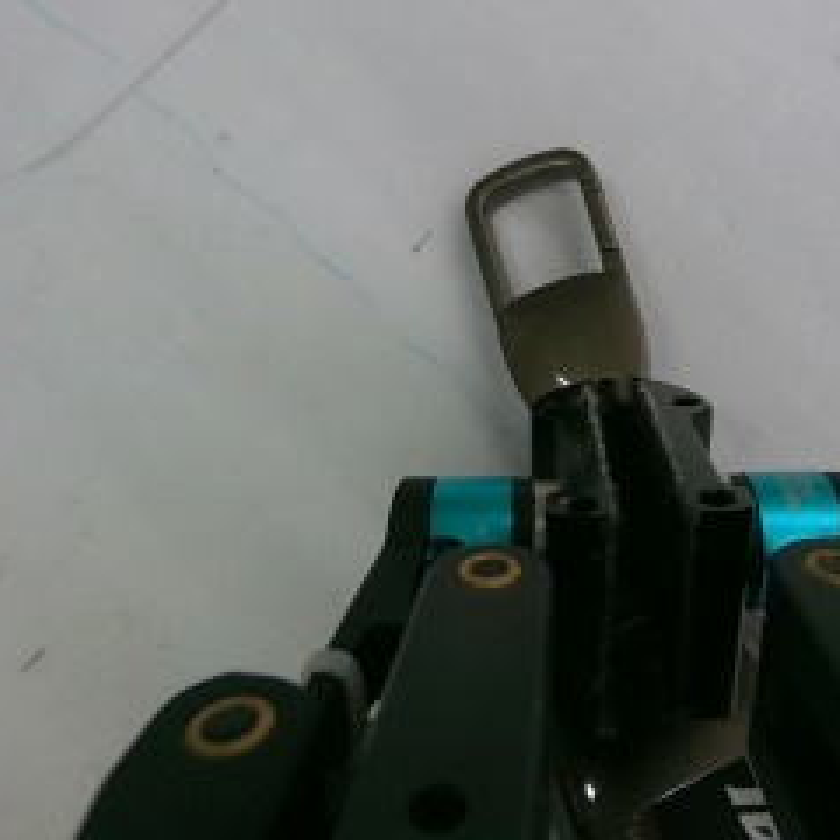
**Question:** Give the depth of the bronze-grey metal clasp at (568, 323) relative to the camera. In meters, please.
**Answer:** 0.092 m.

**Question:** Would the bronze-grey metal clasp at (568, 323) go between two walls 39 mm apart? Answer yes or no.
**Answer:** Yes.

